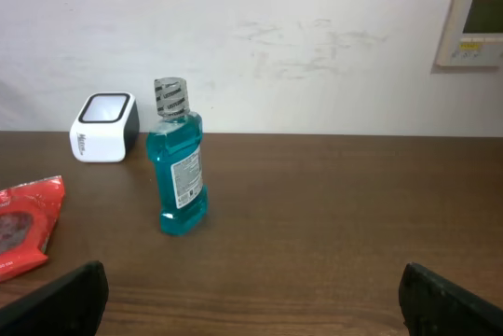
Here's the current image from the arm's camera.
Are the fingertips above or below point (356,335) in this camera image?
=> Above.
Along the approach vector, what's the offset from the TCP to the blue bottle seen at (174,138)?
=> Roughly 21.3 cm.
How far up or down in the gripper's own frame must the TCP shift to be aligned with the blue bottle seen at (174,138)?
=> 2.8 cm down.
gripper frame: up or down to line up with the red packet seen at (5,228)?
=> Down.
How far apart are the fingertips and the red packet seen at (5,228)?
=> Roughly 41.1 cm.
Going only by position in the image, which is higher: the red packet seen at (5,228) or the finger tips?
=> The red packet seen at (5,228).
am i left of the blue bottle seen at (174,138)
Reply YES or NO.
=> NO.
